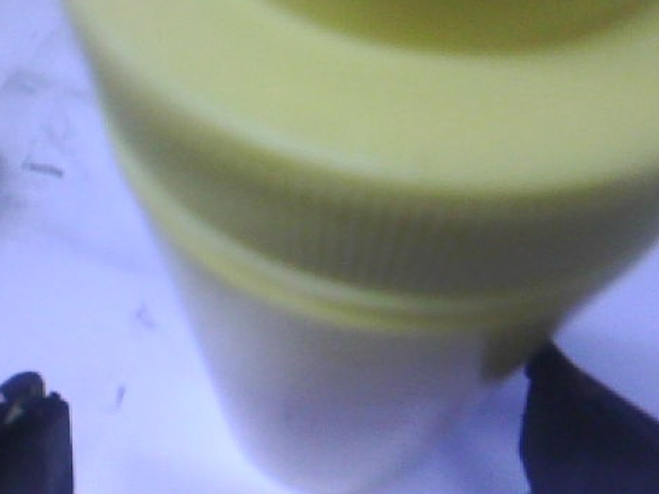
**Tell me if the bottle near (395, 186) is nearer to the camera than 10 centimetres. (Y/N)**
Y

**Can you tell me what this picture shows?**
A close-up, tilted view of a pale container with a ridged yellow lid on a whitish marked surface, with dark gripper parts at the lower corners.

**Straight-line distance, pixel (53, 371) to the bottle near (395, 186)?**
About 16.6 centimetres

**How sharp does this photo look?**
Soft and blurry

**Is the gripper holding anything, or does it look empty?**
Unclear; a container is between the fingers

